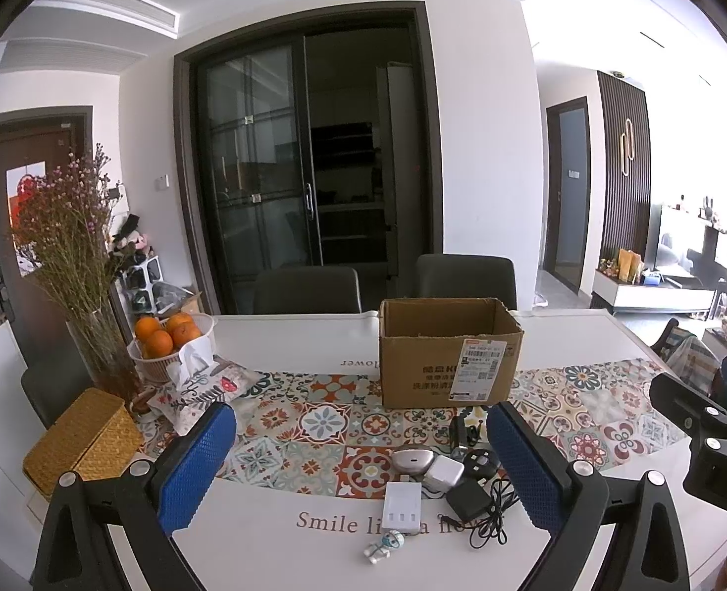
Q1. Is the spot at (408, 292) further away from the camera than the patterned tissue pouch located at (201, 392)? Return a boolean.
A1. true

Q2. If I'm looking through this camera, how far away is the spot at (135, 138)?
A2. around 148.4 centimetres

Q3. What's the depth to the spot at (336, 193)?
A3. around 345.9 centimetres

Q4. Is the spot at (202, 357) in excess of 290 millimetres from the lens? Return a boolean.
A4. true

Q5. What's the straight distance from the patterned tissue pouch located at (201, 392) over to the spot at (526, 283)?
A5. around 177.3 centimetres

